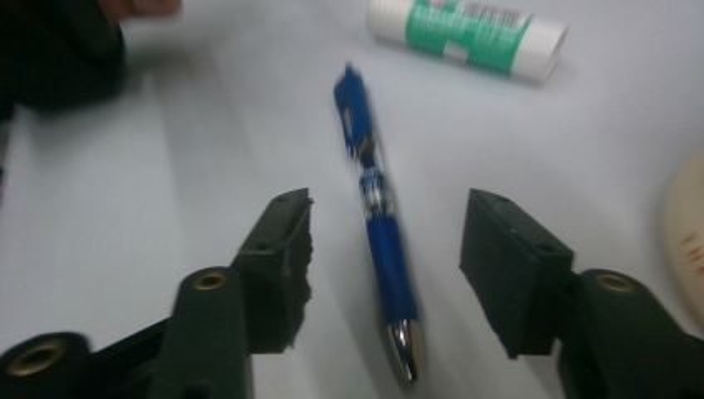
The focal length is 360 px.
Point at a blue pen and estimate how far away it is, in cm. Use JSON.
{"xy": [377, 216], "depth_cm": 13.2}
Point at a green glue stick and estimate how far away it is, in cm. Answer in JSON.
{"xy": [470, 27], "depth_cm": 16.6}
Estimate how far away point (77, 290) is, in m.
0.148
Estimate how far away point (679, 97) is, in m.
0.151
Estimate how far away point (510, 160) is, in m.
0.148
